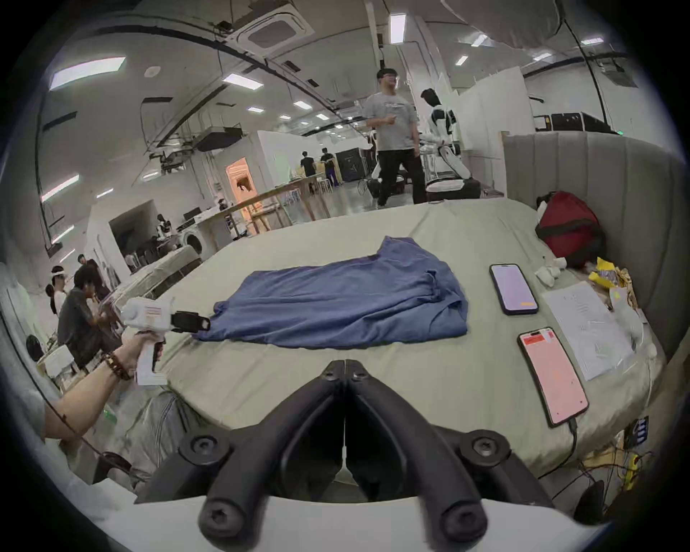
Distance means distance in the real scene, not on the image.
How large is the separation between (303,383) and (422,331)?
0.699 feet

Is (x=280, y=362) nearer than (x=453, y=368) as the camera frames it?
No

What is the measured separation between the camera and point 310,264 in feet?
2.22

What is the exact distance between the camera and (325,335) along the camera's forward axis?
1.217ft

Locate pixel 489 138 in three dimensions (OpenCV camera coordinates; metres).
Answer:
(2.115, -2.014, 2.037)

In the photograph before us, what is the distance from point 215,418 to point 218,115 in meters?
9.63

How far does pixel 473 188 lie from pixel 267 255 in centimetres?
233.6

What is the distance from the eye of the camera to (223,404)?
27.2 centimetres

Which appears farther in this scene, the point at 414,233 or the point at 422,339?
the point at 414,233

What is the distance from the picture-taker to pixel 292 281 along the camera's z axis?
59.0 cm

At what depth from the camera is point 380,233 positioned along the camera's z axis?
0.78m

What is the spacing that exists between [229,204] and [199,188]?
14.535 feet

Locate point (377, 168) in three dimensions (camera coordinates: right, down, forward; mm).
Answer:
(622, -2078, 3535)

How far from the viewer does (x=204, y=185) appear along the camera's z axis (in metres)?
6.18

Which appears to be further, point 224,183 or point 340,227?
point 224,183

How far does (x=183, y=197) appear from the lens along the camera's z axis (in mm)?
5582

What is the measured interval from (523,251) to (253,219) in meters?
3.65

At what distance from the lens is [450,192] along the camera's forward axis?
80.63 inches

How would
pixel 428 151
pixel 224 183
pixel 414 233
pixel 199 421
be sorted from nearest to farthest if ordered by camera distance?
1. pixel 199 421
2. pixel 414 233
3. pixel 428 151
4. pixel 224 183

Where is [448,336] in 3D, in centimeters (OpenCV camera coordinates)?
(17.2, 9.9, 30.1)

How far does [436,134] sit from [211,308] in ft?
8.42

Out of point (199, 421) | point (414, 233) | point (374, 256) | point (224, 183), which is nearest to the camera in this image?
point (199, 421)

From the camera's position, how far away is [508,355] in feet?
0.75
